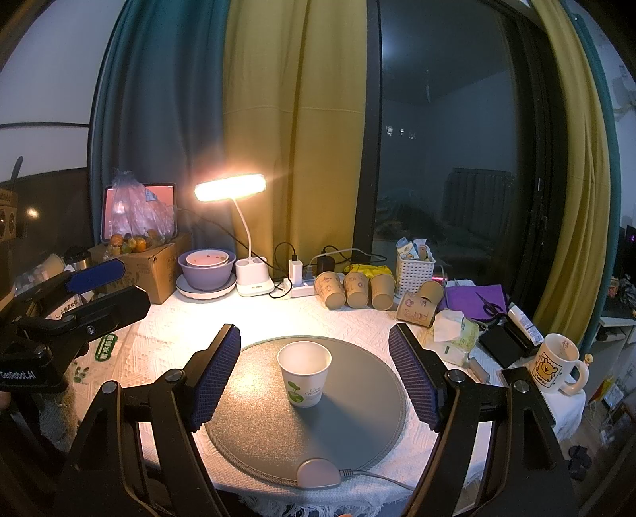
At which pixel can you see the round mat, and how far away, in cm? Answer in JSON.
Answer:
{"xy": [358, 430], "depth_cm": 27.5}

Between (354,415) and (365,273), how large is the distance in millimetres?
423

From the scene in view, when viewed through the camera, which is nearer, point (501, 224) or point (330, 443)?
point (330, 443)

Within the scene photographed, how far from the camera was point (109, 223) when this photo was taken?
50.3 centimetres

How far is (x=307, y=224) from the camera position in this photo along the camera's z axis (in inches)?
26.48

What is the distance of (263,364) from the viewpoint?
398 mm

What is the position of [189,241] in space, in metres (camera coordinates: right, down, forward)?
(-0.395, -0.059, 0.698)

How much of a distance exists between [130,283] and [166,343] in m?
0.23

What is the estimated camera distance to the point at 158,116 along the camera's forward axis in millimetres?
527

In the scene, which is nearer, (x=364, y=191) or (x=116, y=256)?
(x=116, y=256)

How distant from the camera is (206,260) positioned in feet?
2.15

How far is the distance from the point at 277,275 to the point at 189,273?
25.9cm

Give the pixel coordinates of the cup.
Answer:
(304,374)

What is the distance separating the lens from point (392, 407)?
31.3cm

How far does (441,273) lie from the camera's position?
0.63 metres

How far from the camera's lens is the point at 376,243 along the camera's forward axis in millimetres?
780

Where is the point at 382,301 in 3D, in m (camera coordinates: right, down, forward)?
(0.168, 0.102, 0.588)

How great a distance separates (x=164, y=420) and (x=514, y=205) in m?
1.31

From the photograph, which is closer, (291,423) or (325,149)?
(291,423)
